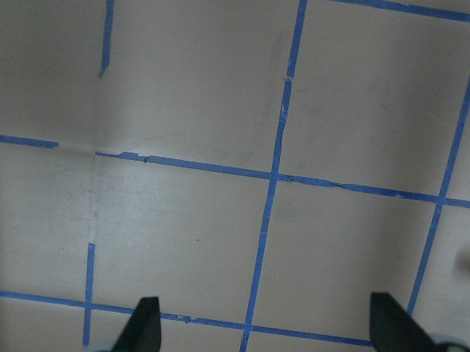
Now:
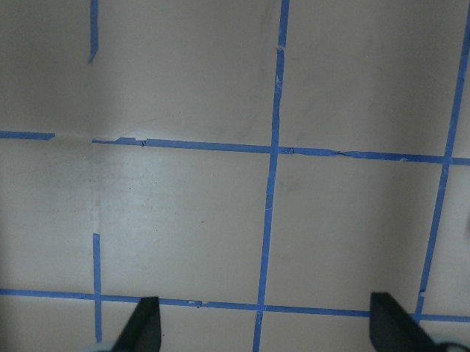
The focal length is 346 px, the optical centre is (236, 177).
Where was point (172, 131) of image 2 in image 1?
[175, 150]
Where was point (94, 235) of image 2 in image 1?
[90, 245]
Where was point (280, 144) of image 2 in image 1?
[280, 171]
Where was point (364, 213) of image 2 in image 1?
[356, 245]
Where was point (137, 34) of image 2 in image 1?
[148, 53]
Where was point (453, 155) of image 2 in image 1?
[447, 196]
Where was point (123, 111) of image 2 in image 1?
[128, 126]
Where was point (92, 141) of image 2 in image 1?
[95, 153]
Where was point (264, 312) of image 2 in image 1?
[251, 332]
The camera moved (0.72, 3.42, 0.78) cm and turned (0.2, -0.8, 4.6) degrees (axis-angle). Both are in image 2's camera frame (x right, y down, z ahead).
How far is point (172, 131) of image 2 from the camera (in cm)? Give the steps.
In image 1: (175, 150)
Lens distortion: small
Without the rotation = (175, 150) rotated by (-0.2, 0.8, -4.6) degrees = (178, 156)
Shift in y = 156 − 131 = 25 px
Pixels from centre = 156 − 177 = -21 px
Depth = (focal length × move down − pixels from centre × move ahead) ÷ shift = (346 × 3.42 − (-21) × 0.78) ÷ 25 = (1183.32 − (-16.38)) ÷ 25 = 1199.7 ÷ 25 = 48.0 cm
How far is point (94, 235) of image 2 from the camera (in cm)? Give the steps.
In image 1: (90, 245)
Lens distortion: small
Without the rotation = (90, 245) rotated by (-0.2, 0.8, -4.6) degrees = (101, 257)
Shift in y = 257 − 235 = 22 px
Pixels from centre = 257 − 177 = 80 px
Depth = (focal length × move down − pixels from centre × move ahead) ÷ shift = (346 × 3.42 − 80 × 0.78) ÷ 22 = (1183.32 − 62.4) ÷ 22 = 1120.92 ÷ 22 = 51.0 cm
